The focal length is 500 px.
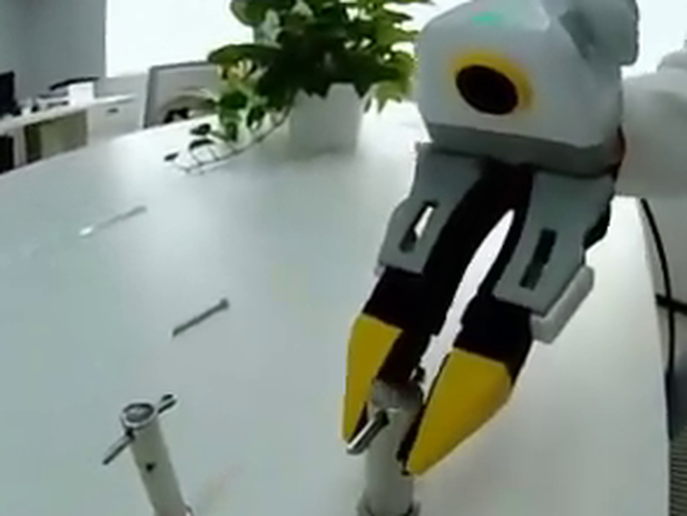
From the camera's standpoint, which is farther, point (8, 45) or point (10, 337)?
point (8, 45)

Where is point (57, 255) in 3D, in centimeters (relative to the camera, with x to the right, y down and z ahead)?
(-29.5, -1.4, 45.1)

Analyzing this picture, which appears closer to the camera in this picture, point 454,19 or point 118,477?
point 454,19

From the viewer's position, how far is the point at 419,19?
2.373m

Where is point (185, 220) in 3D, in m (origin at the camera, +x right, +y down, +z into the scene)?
(-0.176, -0.046, 0.535)

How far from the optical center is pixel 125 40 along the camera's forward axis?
140.61 inches

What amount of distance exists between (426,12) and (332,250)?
2.330m

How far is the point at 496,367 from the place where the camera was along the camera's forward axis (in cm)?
15.5

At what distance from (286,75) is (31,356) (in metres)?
0.657

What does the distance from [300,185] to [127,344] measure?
0.403 m

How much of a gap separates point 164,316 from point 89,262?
152 mm

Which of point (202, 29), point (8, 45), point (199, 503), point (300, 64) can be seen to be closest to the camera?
point (199, 503)

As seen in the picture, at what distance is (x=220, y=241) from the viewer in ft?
1.564

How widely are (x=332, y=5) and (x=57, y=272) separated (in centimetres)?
67.0

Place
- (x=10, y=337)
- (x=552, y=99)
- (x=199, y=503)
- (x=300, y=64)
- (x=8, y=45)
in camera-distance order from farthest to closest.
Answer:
1. (x=8, y=45)
2. (x=300, y=64)
3. (x=10, y=337)
4. (x=199, y=503)
5. (x=552, y=99)

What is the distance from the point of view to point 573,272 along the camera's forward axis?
0.161 m

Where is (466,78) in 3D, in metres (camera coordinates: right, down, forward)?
(0.041, -0.063, 0.160)

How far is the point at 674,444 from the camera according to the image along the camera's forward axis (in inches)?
9.82

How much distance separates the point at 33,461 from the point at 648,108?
0.359 metres

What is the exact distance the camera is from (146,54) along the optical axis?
11.504 ft

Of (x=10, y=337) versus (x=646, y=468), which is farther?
(x=10, y=337)

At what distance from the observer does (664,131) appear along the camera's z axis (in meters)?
0.205

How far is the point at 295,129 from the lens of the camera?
89.3 centimetres
